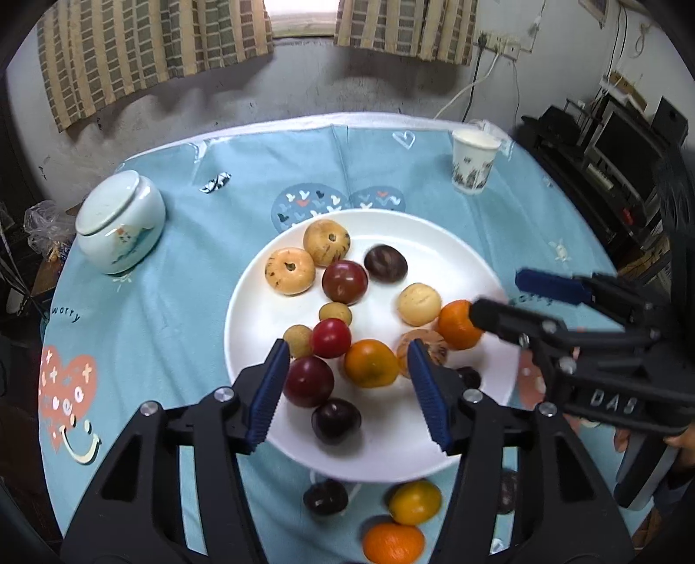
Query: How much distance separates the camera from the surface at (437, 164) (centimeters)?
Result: 38.3 cm
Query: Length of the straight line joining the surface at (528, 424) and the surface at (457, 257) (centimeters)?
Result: 21.9 cm
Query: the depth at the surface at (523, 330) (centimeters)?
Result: 9.9 cm
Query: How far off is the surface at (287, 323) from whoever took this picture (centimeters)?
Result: 22.9 cm
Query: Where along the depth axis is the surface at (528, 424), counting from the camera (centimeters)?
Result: 6.1 cm
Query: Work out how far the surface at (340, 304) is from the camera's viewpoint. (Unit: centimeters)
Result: 22.0 cm
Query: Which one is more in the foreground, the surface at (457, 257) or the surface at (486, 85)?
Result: the surface at (457, 257)
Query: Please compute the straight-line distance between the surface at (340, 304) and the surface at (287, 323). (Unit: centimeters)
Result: 5.2 cm
